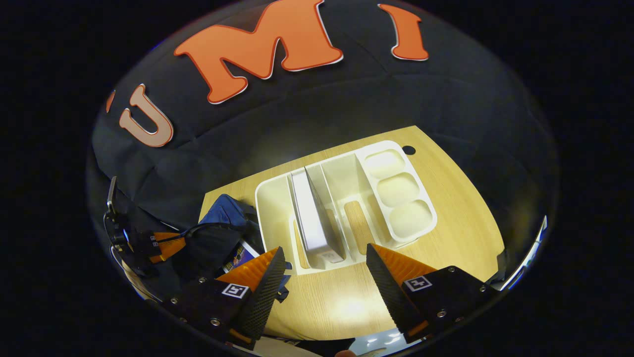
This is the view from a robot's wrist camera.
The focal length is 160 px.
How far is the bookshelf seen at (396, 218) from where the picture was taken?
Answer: Roughly 25.5 centimeters from the viewpoint.
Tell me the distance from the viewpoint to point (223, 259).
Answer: It's about 32.2 centimeters away.
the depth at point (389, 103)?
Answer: It's about 44.2 centimeters away.
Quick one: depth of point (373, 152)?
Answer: Point (373, 152) sits about 31.4 centimeters away.
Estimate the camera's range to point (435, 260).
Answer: It's roughly 27.3 centimeters from the lens.
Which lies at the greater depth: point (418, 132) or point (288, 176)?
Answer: Point (418, 132) is further.
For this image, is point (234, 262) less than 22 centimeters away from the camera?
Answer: no
